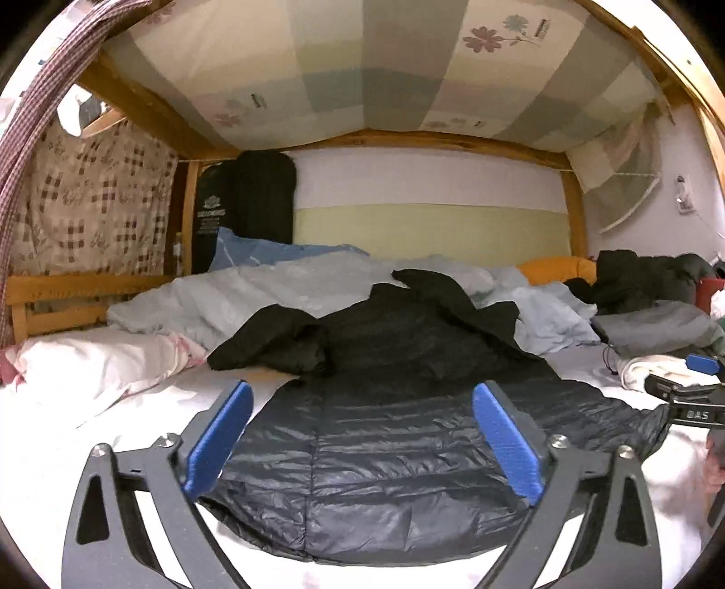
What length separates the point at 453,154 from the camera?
1163 mm

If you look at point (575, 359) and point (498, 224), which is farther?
point (498, 224)

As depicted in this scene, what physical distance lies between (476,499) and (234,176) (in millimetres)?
1358

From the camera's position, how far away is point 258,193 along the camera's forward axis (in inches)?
43.55

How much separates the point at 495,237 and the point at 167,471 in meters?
1.376

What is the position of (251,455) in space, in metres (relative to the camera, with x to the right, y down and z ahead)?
(-0.119, 0.166, 0.255)

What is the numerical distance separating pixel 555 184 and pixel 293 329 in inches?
59.90

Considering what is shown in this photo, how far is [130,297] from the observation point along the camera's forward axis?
2.482 ft

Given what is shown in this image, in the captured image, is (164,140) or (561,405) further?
(164,140)

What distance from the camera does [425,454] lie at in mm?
258

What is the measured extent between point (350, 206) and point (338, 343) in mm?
735

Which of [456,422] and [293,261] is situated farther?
[293,261]

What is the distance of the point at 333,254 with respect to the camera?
946mm

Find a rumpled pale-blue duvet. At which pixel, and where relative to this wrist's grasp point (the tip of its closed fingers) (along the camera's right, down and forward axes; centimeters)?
[254, 295], offset (-30.6, -5.6, 63.3)

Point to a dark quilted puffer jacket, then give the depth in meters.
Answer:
[381, 458], 0.254 meters

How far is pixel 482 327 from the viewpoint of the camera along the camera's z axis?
603 mm

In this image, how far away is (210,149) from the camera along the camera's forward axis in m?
1.073

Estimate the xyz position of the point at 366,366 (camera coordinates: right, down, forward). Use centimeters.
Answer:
(1.3, 13.7, 59.0)

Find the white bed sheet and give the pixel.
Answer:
(59, 435)

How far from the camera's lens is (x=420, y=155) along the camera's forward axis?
1.163 meters
